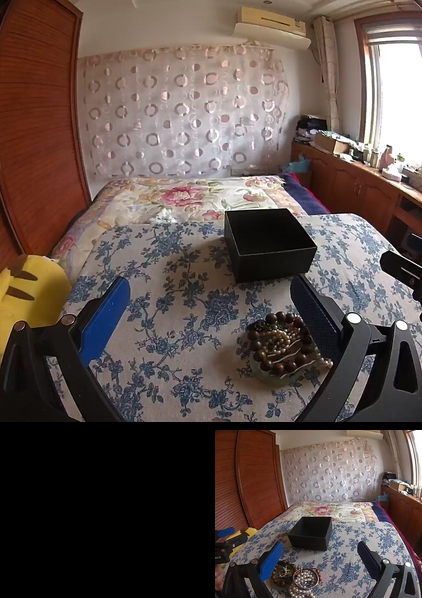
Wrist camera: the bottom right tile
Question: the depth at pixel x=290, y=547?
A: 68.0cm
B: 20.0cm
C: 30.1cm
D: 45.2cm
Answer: C

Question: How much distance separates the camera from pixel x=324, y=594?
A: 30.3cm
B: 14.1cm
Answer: B

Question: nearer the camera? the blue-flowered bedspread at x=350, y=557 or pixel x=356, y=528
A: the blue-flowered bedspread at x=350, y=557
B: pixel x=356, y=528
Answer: A

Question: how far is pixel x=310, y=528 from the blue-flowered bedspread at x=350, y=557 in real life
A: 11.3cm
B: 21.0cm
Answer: B

